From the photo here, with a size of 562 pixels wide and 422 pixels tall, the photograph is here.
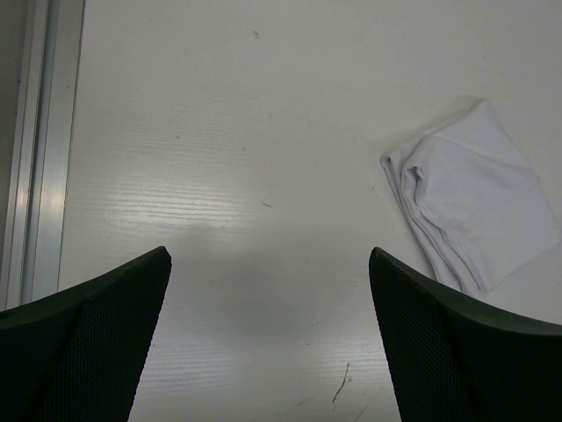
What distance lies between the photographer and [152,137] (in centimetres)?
30.9

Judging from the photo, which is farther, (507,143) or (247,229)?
(507,143)

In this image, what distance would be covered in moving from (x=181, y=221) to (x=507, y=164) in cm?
36.5

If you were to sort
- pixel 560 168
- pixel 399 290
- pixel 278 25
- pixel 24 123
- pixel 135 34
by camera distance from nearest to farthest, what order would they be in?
pixel 399 290 → pixel 24 123 → pixel 135 34 → pixel 278 25 → pixel 560 168

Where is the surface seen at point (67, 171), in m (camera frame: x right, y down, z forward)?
(-0.183, -0.036, 0.293)

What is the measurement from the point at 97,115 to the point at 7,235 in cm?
12.4

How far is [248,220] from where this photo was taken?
0.33 metres

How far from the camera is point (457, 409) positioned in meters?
0.07

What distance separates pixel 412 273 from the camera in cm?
11.1

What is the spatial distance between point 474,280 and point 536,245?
0.09 meters

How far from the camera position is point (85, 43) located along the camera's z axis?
29.9 cm

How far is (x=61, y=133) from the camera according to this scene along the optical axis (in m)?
0.29

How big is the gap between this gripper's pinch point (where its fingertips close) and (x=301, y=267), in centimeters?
19.5

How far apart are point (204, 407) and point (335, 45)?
0.38m

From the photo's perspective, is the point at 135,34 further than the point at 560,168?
No

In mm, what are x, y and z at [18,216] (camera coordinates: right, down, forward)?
(-219, 2, 284)

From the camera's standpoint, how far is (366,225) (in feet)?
1.17

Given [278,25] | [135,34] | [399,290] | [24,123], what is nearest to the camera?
[399,290]

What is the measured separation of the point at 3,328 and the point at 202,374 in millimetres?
278

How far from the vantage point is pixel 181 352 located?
30.9cm

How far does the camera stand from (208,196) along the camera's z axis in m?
0.32

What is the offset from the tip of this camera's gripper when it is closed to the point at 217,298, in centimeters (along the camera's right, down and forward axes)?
(-5.3, 6.1, 16.9)

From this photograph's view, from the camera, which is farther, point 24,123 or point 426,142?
point 426,142

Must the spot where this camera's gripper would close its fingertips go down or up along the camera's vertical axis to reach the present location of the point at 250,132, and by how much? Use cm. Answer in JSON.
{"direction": "up", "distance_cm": 9.5}

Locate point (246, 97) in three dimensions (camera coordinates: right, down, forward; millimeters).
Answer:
(-33, -113, 332)

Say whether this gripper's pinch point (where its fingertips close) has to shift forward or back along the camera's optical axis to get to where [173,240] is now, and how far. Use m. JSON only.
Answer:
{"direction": "forward", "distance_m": 0.161}

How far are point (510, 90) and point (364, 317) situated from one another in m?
0.32
